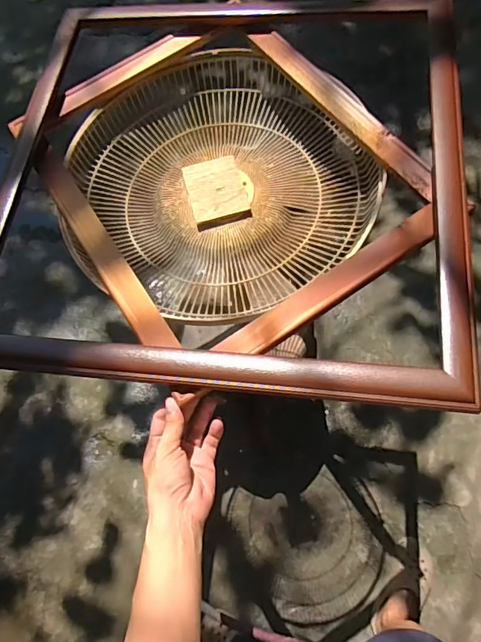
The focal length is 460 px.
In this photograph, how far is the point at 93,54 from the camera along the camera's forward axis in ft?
7.099

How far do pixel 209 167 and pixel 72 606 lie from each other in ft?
4.031

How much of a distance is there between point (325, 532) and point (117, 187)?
3.486ft

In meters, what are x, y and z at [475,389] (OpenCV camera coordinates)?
(0.221, 0.064, 0.436)

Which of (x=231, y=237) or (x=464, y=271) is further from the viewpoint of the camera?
(x=231, y=237)

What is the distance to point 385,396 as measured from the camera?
464mm

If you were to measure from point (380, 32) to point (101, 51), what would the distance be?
4.125 feet

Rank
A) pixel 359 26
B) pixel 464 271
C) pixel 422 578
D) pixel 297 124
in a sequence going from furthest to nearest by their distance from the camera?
pixel 359 26, pixel 422 578, pixel 297 124, pixel 464 271

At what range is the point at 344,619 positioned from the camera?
120.7 cm

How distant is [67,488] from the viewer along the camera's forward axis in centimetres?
137.2

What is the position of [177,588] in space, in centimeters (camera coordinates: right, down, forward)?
(-5.5, 23.5, 40.8)

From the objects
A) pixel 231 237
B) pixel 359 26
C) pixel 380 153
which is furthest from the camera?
pixel 359 26

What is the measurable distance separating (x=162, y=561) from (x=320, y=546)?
0.986m

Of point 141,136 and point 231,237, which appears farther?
point 141,136

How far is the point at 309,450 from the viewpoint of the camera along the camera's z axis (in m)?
1.363

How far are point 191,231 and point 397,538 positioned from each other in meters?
1.062

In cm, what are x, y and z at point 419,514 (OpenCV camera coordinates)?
(49.9, 53.9, 129.2)

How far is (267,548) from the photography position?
127.2 cm

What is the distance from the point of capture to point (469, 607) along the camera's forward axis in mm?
1202

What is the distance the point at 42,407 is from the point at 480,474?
1.322 m

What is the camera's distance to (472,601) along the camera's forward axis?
120.8 cm

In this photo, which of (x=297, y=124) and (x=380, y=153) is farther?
(x=297, y=124)

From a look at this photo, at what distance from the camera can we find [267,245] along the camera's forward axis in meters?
0.641
